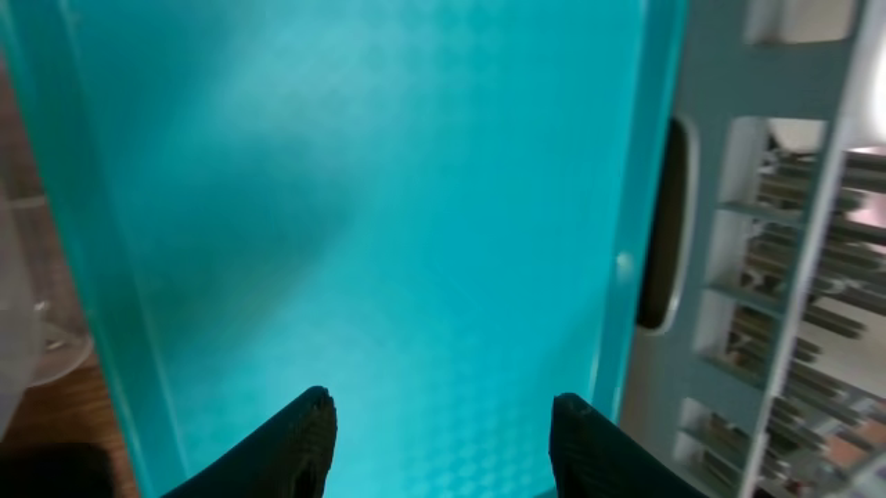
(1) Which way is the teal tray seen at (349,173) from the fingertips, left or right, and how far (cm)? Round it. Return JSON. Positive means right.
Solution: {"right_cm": -4}
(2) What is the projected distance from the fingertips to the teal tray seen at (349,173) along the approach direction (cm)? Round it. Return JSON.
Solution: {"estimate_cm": 14}
